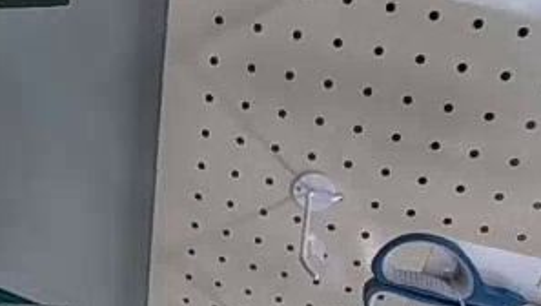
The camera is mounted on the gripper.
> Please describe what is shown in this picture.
The picture shows a pale pegboard with rows of dark holes, a white hook mounted on it, and part of a blue-handled object that resembles scissors in the lower right corner.
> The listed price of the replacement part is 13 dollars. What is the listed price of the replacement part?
13 dollars
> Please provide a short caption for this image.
A perforated board with a single white hook and blue looped handles near the corner.
> ok so point x=401, y=290 and the bare hook at x=312, y=193, which one is further away from the camera in this shot
The bare hook at x=312, y=193 is the more distant one.
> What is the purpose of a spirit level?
A spirit level is used to check whether a surface is perfectly horizontal or vertical.
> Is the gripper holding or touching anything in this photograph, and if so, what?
No gripper is clearly visible, so it cannot be determined whether anything is being held or touched.
